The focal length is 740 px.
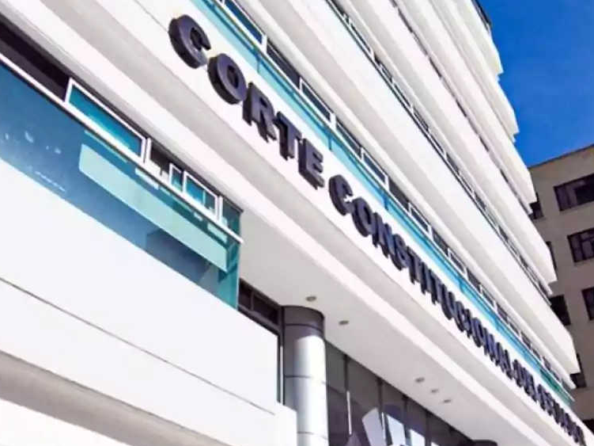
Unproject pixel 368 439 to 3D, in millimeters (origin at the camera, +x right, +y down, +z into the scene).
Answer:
(1356, 4116, 14172)

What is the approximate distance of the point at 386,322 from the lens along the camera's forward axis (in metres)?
13.5

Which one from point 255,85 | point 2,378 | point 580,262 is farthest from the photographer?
point 580,262

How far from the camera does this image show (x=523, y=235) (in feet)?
92.7

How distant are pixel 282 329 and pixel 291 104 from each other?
377 cm

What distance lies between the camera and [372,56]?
60.2ft

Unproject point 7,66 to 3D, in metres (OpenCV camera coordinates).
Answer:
(-2.54, -1.37, 6.38)

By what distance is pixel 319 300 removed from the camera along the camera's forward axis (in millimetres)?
12548

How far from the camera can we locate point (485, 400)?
17.4 meters

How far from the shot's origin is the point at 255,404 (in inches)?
336

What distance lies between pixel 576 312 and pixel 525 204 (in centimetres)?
822

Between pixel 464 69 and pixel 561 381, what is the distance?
12126 mm

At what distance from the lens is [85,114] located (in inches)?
294

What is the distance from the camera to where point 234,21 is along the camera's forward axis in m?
10.9

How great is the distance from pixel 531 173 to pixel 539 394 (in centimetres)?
2212

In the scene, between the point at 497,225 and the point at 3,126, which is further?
the point at 497,225

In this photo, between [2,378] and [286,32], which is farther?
[286,32]

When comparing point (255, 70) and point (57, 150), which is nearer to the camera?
point (57, 150)

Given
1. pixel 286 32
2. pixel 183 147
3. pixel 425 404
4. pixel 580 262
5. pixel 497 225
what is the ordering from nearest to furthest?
1. pixel 183 147
2. pixel 286 32
3. pixel 425 404
4. pixel 497 225
5. pixel 580 262

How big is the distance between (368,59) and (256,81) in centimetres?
706

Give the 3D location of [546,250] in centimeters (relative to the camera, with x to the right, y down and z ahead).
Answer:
(1042, 115, 3086)

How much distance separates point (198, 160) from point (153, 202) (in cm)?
157

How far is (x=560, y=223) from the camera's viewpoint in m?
39.4
